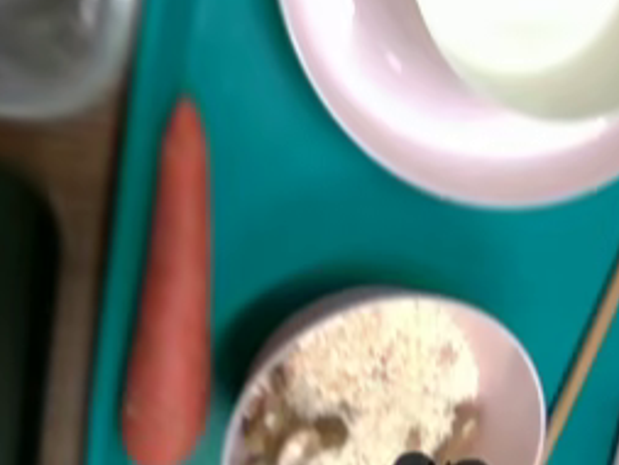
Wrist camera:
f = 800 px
Operator: Tell me how far into the scene the bowl near (x=368, y=414) sits, measured from the camera.
[a] 489 millimetres
[b] 788 millimetres
[c] 304 millimetres
Robot: [c]
Operator: Range to pixel (x=532, y=436)?
[a] 186 millimetres
[b] 299 millimetres
Robot: [b]
Operator: Which object, pixel (x=615, y=267) or pixel (x=150, y=89), has more distance to the camera?
[a] pixel (x=615, y=267)
[b] pixel (x=150, y=89)
Robot: [a]
